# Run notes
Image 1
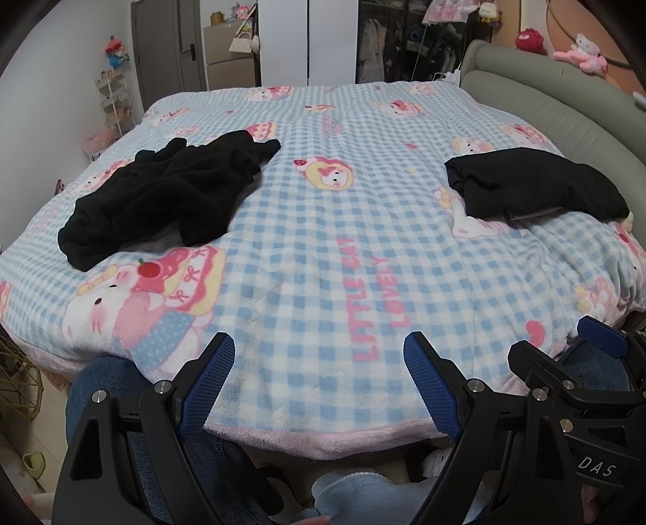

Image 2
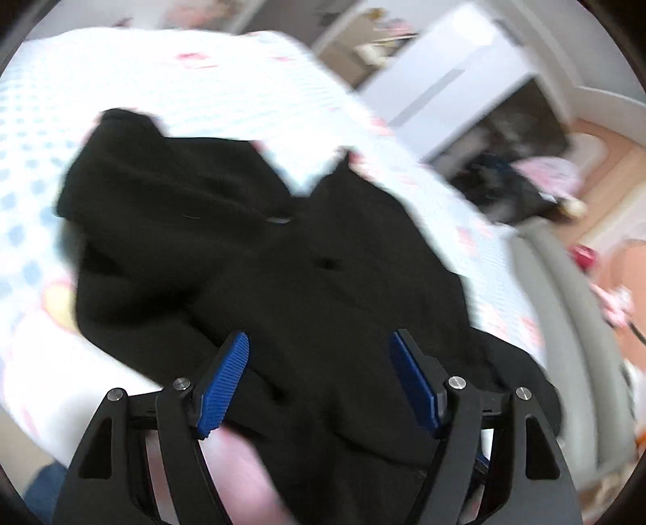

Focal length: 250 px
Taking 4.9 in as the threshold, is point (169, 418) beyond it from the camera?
no
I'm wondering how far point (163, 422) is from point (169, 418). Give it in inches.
0.1 in
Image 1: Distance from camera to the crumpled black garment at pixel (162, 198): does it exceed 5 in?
yes
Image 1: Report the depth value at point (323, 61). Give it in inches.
57.7 in
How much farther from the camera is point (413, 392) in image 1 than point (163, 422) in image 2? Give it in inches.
5.7 in
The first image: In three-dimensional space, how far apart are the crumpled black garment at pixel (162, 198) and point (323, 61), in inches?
77.4 in
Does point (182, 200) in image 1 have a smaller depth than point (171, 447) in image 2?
no
